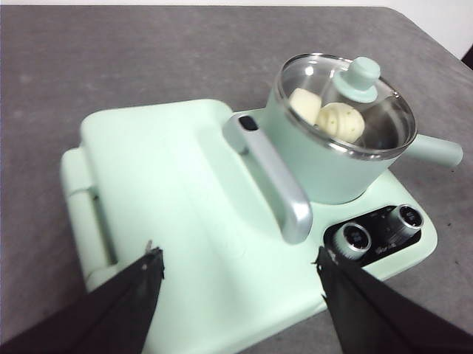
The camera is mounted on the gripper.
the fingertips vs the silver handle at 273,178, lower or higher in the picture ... lower
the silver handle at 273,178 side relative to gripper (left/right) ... right
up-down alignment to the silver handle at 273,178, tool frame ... down by 0.03 meters
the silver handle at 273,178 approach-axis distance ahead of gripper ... 0.17 meters
